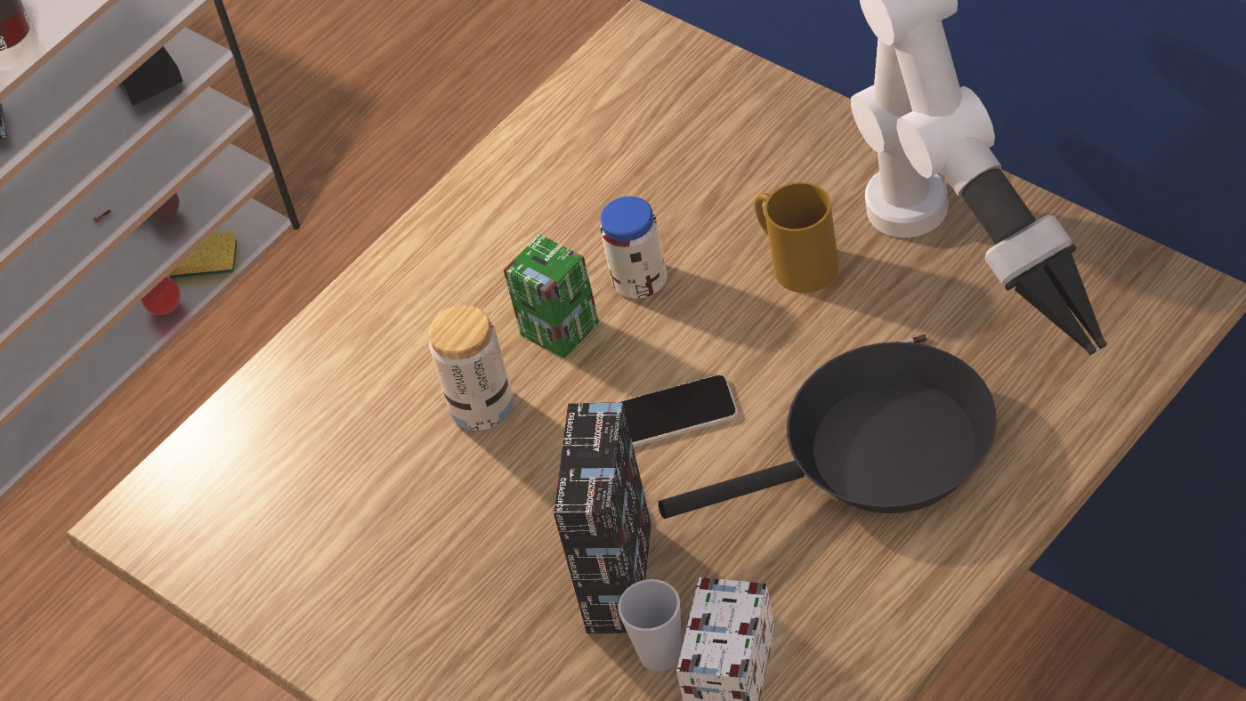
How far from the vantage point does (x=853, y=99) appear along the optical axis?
340.5cm

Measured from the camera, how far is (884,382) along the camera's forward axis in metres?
3.370

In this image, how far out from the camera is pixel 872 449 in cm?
330.9

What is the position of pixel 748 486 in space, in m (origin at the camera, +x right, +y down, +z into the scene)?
(0.142, 0.153, 3.240)

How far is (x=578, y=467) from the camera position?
3.071m

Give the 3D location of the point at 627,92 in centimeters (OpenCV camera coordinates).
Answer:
(0.5, -33.7, 374.8)

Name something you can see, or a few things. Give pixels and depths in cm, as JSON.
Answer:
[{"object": "jar", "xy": [471, 367], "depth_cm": 332.4}, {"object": "box", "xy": [601, 511], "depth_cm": 302.8}]

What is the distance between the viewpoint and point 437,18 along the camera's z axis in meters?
5.171

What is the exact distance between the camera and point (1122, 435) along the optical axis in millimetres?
3275

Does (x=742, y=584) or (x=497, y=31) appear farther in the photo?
(x=497, y=31)

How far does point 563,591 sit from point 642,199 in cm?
50.7

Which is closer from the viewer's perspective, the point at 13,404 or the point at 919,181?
the point at 919,181

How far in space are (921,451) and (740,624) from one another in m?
0.357

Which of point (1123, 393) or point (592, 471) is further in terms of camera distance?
point (1123, 393)

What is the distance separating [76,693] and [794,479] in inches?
59.85

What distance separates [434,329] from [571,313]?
0.191 m

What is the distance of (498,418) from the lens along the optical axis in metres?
3.406

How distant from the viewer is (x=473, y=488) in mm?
3363
